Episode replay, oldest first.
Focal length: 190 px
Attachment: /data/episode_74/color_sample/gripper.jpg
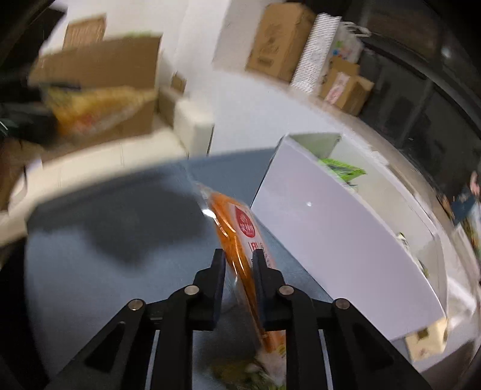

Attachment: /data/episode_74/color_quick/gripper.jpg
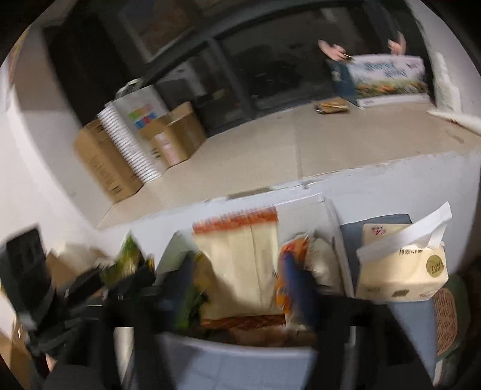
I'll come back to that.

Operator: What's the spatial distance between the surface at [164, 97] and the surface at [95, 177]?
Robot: 534 mm
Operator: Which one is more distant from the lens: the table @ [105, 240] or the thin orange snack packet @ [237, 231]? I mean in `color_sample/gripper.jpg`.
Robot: the table
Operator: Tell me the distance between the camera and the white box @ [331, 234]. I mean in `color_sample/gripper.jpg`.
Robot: 177 mm
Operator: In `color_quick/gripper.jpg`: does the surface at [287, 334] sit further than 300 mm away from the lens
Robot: no
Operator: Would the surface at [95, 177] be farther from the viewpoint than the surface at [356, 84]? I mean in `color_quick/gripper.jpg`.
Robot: yes
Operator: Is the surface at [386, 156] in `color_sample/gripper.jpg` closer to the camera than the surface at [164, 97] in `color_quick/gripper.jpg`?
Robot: yes
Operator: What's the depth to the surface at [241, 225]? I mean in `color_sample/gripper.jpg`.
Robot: 139 mm
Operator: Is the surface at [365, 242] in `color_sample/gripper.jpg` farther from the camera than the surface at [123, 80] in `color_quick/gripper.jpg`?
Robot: no
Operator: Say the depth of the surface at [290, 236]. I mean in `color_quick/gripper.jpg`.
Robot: 307 mm
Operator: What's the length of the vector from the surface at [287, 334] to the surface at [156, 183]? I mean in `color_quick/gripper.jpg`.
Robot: 652 mm
